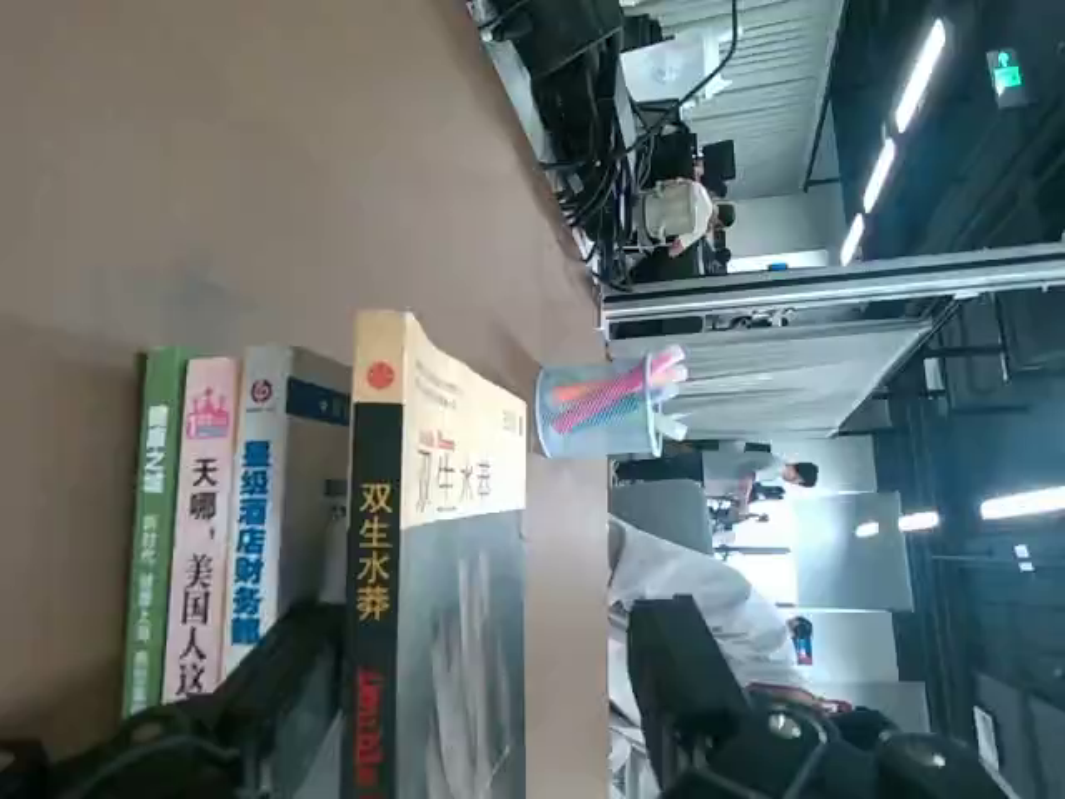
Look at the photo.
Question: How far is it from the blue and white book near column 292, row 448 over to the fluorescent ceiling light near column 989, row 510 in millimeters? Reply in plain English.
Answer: A straight line from the blue and white book near column 292, row 448 to the fluorescent ceiling light near column 989, row 510 would be 5884 mm long.

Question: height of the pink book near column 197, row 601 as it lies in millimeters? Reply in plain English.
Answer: In this pose, the height of the pink book near column 197, row 601 is 30 mm.

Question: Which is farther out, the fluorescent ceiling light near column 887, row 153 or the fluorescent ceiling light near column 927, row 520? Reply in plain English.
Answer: Out of the fluorescent ceiling light near column 887, row 153 and the fluorescent ceiling light near column 927, row 520, the one further from the camera is the fluorescent ceiling light near column 927, row 520.

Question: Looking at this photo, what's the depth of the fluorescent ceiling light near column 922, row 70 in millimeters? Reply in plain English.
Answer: The camera depth at the fluorescent ceiling light near column 922, row 70 is 4307 mm.

